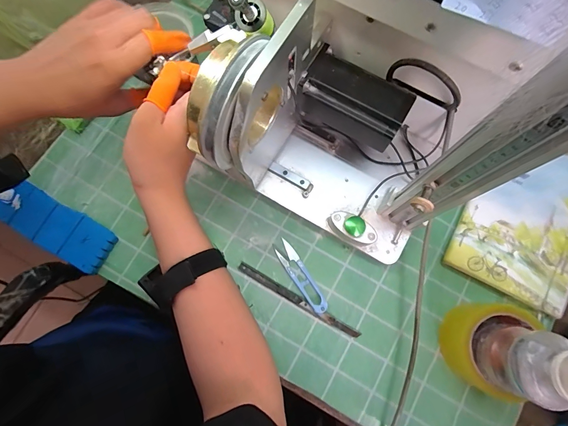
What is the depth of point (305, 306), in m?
0.398
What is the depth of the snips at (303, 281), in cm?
40.4
